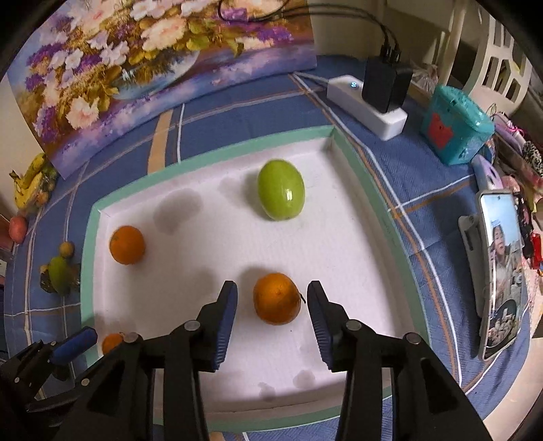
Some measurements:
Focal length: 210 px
I'm curious how wide the green fruit near <281, 190> is. [centimeters] Roughly is fine. Digits only.
4
Depth of the power strip near <343, 91> from the viewer? [centimeters] Roughly is fine. Digits only.
21
Which of the green fruit near <281, 190> and the flower painting near <140, 77> is the camera farther from?
flower painting
